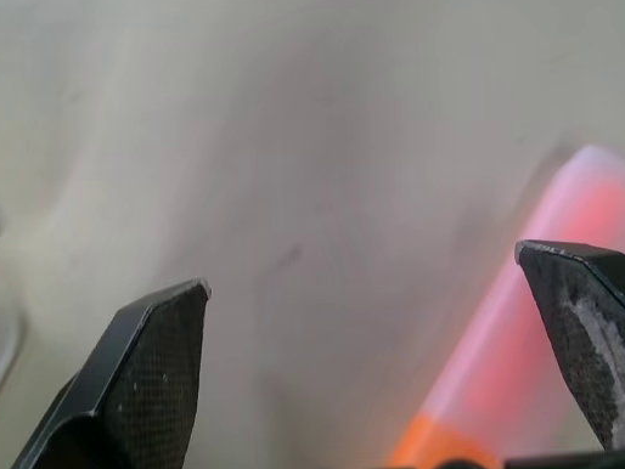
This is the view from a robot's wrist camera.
[request] how much farther is pixel (480, 190) compared to pixel (604, 412)
Tell me briefly.
[reply] Around 56 millimetres deeper.
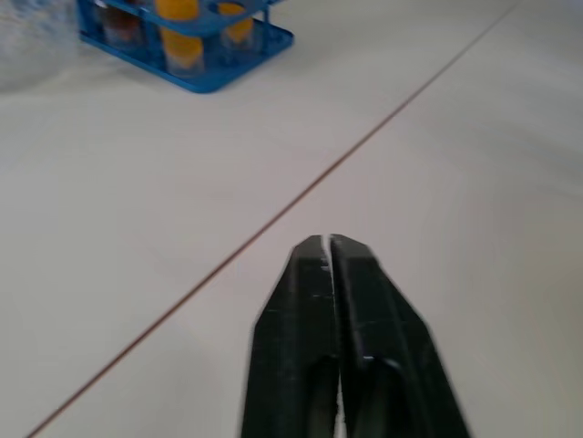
[request] how much farther is pixel (107, 375) compared to pixel (384, 290)
Tell me briefly.
[reply] Around 59 millimetres deeper.
